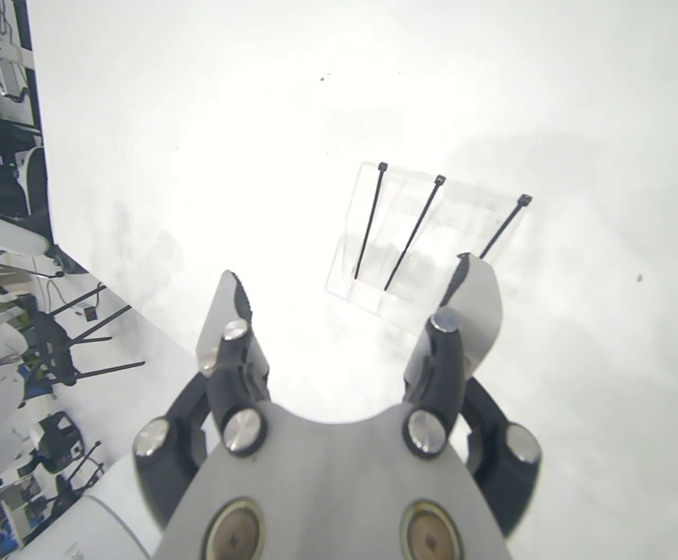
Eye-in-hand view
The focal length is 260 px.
range to the holder seen at (x=354, y=295) ... 21 centimetres.
depth at the spot at pixel (x=391, y=184) ... 18 centimetres.
the spot at pixel (x=555, y=512)/the spot at pixel (x=202, y=49) farther from lens ... The spot at pixel (x=202, y=49).
the spot at pixel (x=566, y=356) observed depth ... 16 centimetres.
sensor-to-spot at pixel (x=339, y=233) distance ... 21 centimetres.
